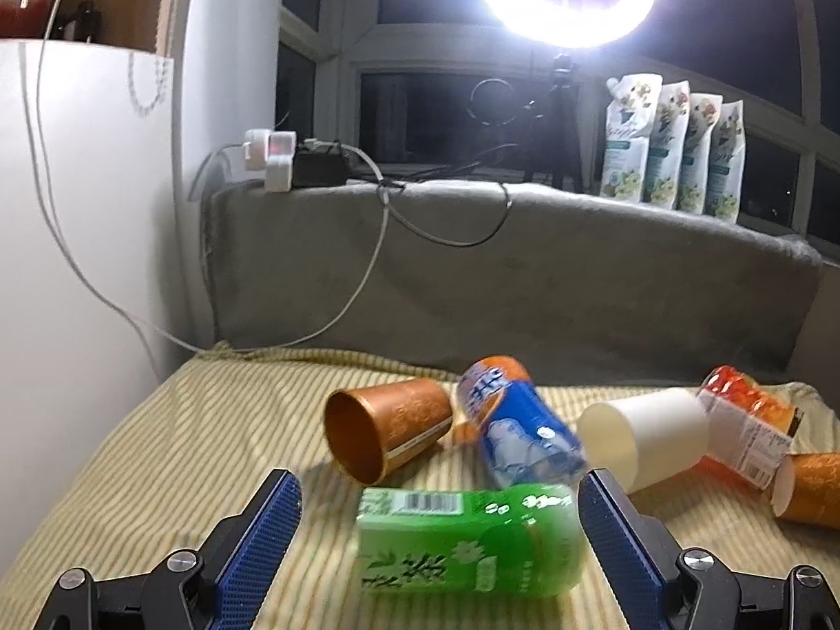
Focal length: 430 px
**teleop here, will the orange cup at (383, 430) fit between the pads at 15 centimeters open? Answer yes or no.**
Yes

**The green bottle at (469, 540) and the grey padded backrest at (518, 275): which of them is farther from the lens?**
The grey padded backrest, by depth.

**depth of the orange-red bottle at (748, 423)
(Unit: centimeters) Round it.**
It's 26 centimeters away.

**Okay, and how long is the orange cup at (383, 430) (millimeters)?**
97 millimeters or so.

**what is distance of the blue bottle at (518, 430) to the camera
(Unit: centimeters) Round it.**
Around 27 centimeters.

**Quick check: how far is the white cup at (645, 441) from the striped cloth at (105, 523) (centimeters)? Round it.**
Close to 39 centimeters.

